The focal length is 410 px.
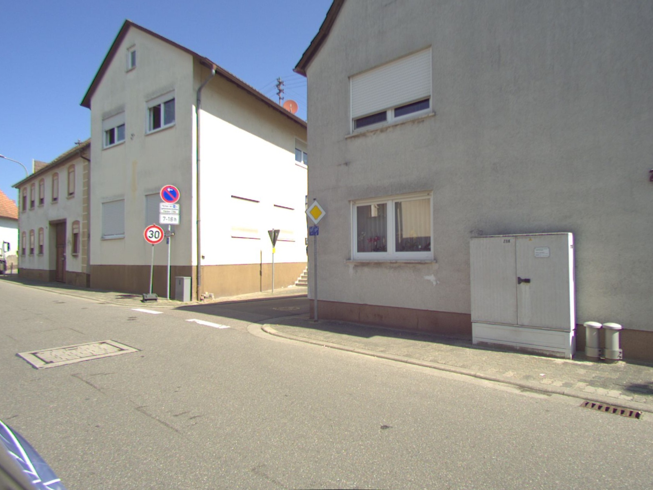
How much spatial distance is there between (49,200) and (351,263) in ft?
71.3

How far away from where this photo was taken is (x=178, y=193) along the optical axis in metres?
14.0

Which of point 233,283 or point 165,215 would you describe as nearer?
point 165,215

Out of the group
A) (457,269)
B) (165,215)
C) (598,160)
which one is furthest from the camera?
(165,215)

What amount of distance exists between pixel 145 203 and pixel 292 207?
22.1 ft

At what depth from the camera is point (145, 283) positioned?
50.2 feet

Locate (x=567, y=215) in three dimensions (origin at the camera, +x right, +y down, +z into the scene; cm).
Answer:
(358, -42, 590)

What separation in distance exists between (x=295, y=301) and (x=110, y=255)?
825cm

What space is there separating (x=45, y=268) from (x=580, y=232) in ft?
85.9

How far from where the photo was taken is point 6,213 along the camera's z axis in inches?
1806

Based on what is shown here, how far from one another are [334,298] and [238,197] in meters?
8.27

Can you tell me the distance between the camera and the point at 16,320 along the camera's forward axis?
372 inches

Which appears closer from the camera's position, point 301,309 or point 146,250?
point 301,309

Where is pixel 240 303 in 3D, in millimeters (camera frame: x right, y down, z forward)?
(-2900, 1927, 13974)

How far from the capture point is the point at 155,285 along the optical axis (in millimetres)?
14958

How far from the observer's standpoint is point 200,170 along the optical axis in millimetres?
13966

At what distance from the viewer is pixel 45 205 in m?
23.6

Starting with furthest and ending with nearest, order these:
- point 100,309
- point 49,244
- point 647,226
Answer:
point 49,244 → point 100,309 → point 647,226

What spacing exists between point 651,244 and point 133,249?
51.9ft

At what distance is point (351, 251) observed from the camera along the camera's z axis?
29.1ft

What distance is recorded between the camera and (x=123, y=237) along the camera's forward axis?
54.2ft

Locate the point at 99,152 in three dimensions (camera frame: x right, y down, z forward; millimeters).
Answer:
(-9732, -3860, 17855)

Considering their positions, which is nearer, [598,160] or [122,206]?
[598,160]
